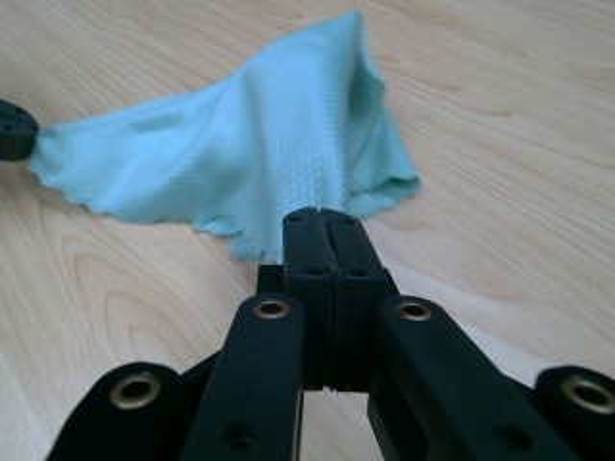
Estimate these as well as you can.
| the spot at pixel column 391, row 264 z distance from camera (centimetres) | 18.8 |
| the spot at pixel column 448, row 321 z distance from camera (centimetres) | 7.2 |
| range to the spot at pixel column 498, row 219 (centimetres) | 20.1 |
| camera range to the spot at pixel column 33, row 52 (centimetres) | 30.1 |
| the spot at pixel column 500, row 333 distance from the spot at pixel column 33, row 52 (centimetres) | 35.7 |
| the spot at pixel column 25, row 413 distance to camera (centimetres) | 15.3 |
| camera-to-spot at pixel column 91, row 31 distance (centimetres) | 31.4 |
